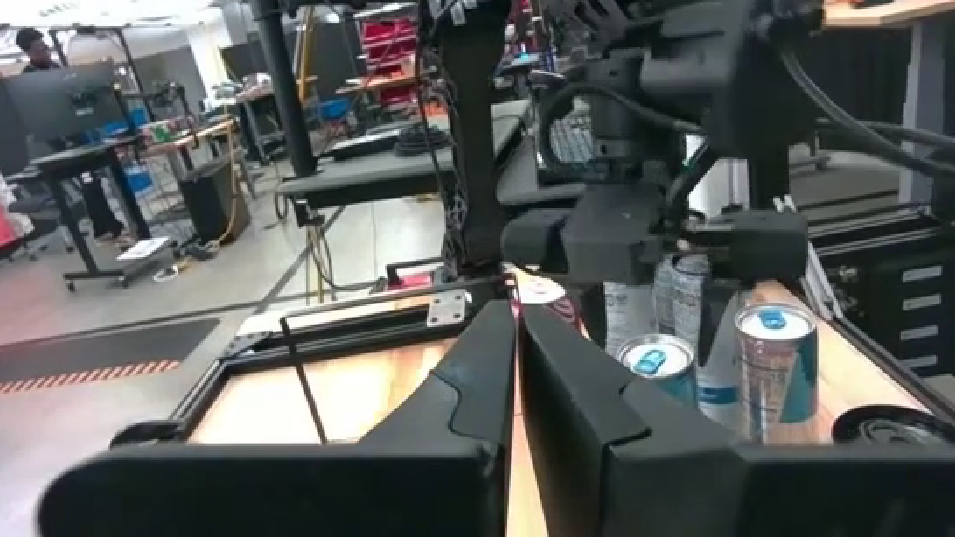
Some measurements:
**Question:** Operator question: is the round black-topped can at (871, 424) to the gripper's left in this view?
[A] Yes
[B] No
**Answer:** [B]

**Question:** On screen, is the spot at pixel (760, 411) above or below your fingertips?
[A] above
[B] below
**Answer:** [B]

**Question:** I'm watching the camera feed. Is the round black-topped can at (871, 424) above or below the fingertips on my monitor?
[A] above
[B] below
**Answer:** [B]

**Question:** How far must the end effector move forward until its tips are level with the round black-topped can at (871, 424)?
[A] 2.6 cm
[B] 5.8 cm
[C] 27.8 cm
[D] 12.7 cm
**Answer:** [D]

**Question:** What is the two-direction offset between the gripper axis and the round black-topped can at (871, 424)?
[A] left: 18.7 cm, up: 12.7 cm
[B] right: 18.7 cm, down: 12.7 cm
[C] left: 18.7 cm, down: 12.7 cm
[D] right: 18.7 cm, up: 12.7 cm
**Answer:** [B]

